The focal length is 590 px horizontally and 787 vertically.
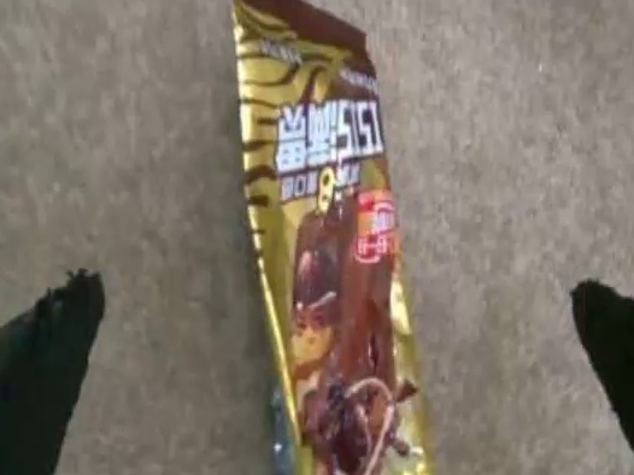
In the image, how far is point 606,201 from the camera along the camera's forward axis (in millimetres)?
292

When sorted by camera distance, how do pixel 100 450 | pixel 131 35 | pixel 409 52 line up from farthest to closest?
1. pixel 409 52
2. pixel 131 35
3. pixel 100 450

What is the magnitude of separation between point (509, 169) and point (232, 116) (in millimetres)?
129

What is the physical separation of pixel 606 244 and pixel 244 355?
0.186 meters

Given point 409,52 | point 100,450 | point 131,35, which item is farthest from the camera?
point 409,52

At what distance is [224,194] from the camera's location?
209mm

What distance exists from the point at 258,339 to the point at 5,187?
8.8 centimetres

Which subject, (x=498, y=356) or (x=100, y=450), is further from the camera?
(x=498, y=356)

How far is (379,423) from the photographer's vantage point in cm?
20.4

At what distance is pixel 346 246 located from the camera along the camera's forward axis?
0.685 ft

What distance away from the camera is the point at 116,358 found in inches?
7.10

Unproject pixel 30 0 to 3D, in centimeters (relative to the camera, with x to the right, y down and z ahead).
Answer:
(-9.6, -5.9, 19.6)

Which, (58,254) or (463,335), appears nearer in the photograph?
(58,254)

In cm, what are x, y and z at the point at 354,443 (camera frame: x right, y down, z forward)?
(1.3, 5.3, 19.8)

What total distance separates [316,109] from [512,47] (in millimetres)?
126

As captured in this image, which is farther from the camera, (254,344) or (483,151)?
(483,151)

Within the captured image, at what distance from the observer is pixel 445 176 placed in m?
0.253

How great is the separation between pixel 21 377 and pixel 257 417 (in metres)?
0.115

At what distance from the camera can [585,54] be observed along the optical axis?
311mm

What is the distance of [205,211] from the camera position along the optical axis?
20.4cm

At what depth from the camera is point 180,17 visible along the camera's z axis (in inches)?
8.59

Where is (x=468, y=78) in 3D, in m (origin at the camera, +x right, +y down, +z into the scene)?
(0.067, -0.053, 0.272)

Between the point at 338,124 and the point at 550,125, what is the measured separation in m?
0.126
